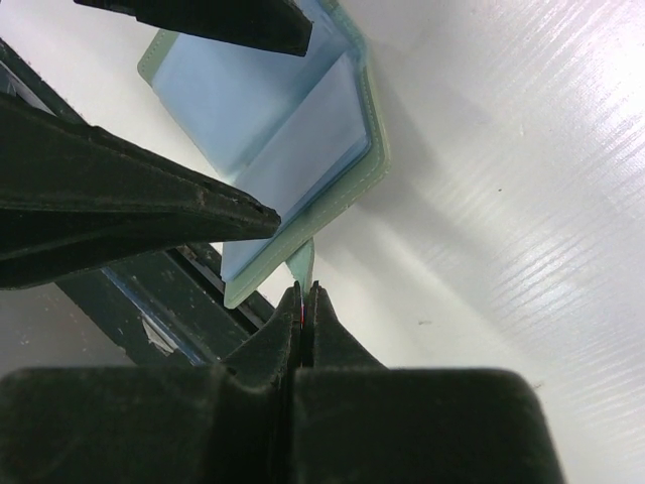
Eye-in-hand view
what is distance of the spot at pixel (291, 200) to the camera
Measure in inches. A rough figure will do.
6 in

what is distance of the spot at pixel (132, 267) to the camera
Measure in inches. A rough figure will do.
11 in

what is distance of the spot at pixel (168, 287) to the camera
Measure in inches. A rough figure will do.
11 in

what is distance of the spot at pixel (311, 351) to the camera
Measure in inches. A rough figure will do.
3 in

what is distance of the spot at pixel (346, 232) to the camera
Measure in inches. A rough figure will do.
8 in

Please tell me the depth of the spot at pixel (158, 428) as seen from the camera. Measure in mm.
31 mm

